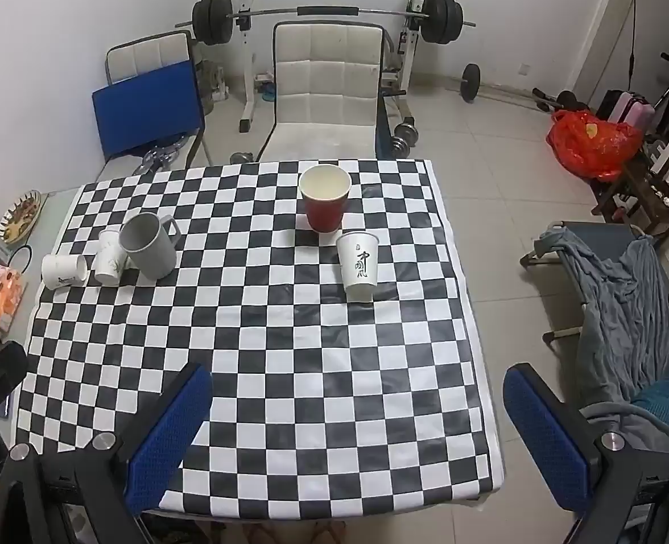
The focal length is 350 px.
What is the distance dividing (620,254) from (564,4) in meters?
1.989

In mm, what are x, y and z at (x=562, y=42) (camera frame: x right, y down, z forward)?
(1798, -1854, 1921)

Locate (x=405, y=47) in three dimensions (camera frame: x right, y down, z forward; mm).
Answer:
(447, -1473, 1931)

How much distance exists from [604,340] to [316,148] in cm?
134.6

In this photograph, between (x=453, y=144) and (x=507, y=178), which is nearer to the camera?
(x=507, y=178)

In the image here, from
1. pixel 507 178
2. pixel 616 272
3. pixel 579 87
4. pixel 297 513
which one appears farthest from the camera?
pixel 579 87

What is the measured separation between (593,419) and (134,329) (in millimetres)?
1427

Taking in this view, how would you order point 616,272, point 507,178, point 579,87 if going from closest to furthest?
point 616,272 < point 507,178 < point 579,87

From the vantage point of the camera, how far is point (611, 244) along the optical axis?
129.7cm

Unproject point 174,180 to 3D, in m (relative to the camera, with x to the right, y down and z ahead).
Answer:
(-0.386, -0.217, 0.760)

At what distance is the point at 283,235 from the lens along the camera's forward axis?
678 mm

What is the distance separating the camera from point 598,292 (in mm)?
1152

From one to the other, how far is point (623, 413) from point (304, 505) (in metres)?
1.152

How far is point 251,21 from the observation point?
66.97 inches

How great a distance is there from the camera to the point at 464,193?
1.786 metres

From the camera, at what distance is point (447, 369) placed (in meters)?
0.544

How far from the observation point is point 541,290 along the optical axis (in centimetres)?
148.2

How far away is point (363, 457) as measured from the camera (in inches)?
18.55

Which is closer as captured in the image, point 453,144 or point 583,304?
point 583,304

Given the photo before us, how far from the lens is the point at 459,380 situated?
53.3cm

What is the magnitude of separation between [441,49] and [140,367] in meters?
2.690

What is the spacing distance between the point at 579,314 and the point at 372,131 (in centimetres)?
131.1
